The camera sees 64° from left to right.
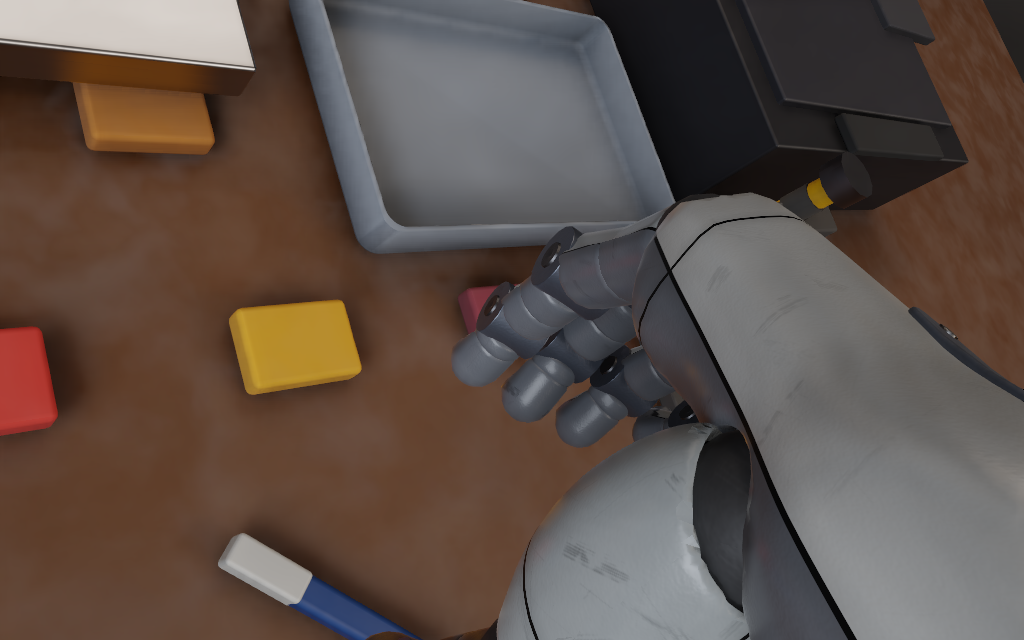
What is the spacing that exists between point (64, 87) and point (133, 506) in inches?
6.81

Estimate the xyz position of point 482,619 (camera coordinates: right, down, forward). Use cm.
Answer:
(-1.3, 13.3, 36.6)

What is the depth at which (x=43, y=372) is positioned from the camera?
28.3cm

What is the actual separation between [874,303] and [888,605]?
1.75 inches

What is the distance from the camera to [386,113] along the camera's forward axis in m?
0.436

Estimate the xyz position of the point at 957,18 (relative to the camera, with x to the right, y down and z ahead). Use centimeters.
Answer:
(62.7, -42.4, 116.4)

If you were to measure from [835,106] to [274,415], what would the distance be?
417 mm

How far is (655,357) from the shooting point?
126 millimetres

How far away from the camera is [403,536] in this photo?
1.173 feet

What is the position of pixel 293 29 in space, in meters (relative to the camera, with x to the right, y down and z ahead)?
(-0.111, -0.148, 0.422)

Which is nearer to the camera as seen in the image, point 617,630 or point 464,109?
point 617,630

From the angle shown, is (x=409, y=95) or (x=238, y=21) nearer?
(x=238, y=21)

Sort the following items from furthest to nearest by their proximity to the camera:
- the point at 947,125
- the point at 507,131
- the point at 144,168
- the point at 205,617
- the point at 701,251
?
1. the point at 947,125
2. the point at 507,131
3. the point at 144,168
4. the point at 205,617
5. the point at 701,251

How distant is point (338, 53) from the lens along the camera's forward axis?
1.292 ft

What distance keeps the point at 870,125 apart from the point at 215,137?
426 millimetres

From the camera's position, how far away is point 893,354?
0.093 m

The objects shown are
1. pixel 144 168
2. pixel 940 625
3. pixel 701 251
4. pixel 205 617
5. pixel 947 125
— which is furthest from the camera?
pixel 947 125

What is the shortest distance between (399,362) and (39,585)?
169 mm

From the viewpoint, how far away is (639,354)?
8.15 inches

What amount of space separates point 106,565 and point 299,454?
0.270ft

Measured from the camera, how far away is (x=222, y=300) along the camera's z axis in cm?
34.6

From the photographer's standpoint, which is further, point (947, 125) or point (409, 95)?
point (947, 125)

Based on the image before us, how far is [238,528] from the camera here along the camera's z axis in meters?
0.317
